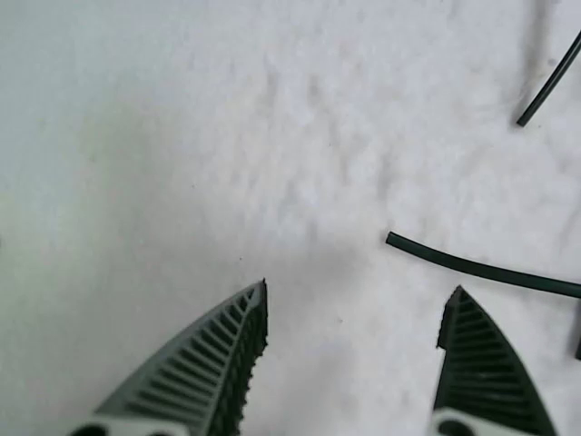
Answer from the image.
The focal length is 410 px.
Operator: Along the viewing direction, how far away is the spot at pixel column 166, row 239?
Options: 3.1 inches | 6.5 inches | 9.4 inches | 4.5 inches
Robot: 6.5 inches
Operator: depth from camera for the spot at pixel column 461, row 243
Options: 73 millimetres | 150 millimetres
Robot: 150 millimetres
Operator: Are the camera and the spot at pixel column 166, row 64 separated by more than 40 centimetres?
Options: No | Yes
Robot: No
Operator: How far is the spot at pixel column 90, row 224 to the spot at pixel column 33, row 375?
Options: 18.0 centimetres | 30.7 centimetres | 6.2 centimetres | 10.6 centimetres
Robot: 6.2 centimetres
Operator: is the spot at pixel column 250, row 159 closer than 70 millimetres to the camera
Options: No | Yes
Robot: No
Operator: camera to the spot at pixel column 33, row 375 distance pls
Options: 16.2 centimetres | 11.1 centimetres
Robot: 16.2 centimetres
